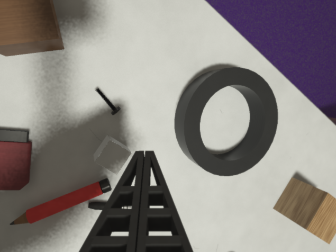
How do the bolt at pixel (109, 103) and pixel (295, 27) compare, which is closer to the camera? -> the bolt at pixel (109, 103)
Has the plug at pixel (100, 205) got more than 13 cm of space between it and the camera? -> yes
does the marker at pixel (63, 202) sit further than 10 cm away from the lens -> yes
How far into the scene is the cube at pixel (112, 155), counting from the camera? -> 19 cm
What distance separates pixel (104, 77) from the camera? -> 20 cm
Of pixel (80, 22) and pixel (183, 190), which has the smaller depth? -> pixel (80, 22)
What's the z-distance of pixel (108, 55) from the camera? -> 20 cm
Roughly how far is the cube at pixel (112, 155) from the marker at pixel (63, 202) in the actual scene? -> 6 cm
